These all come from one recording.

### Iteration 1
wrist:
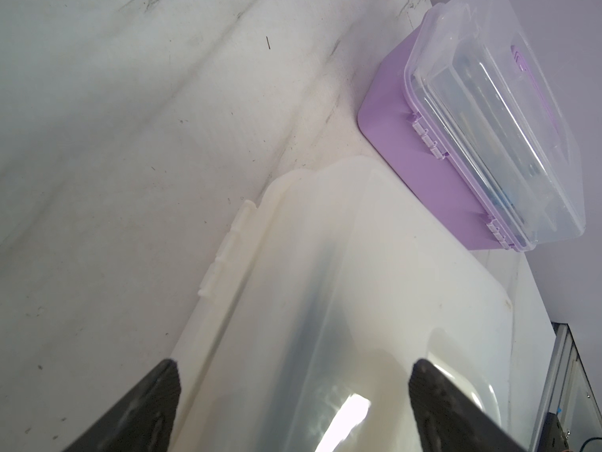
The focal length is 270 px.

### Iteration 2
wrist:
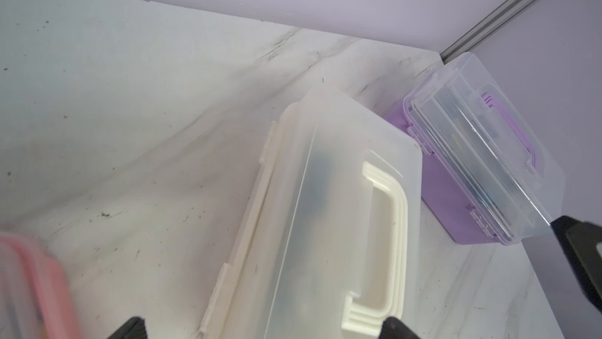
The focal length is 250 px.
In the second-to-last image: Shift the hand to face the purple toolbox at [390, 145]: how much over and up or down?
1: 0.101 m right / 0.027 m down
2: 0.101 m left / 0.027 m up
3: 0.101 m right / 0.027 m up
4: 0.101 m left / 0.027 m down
3: 0.101 m right / 0.027 m up
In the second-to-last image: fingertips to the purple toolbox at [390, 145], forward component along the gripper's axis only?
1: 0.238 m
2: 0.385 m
1: 0.238 m
